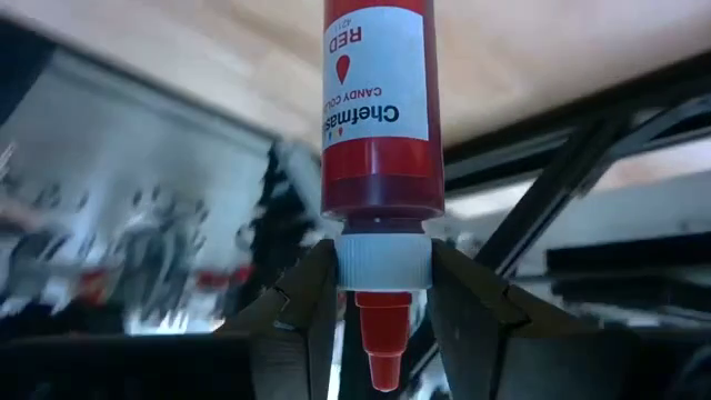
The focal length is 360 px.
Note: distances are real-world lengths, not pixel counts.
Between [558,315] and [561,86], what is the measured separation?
0.723 ft

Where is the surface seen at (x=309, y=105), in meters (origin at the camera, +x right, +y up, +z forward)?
(-0.035, 0.074, 0.282)

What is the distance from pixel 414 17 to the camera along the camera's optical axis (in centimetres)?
10.4

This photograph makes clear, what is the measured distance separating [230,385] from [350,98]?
8.0 cm

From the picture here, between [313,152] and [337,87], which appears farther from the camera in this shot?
[313,152]

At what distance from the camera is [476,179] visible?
0.334m

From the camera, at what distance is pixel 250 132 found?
0.331 m

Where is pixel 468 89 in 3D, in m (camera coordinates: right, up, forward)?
(0.079, 0.077, 0.249)

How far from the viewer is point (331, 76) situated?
107 millimetres

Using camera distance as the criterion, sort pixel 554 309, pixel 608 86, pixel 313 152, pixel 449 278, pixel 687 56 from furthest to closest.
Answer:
pixel 313 152
pixel 608 86
pixel 687 56
pixel 449 278
pixel 554 309

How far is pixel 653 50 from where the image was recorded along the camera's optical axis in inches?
7.96

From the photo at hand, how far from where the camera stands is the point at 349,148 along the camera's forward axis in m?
0.099

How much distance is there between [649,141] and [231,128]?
12.43 inches

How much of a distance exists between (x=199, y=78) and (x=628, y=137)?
0.952 feet

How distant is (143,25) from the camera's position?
217 millimetres

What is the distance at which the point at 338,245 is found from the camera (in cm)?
10.1

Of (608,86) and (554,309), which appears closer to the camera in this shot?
(554,309)

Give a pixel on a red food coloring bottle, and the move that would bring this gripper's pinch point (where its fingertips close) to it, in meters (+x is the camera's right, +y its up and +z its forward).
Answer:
(380,123), offset (-0.004, 0.039, -0.012)
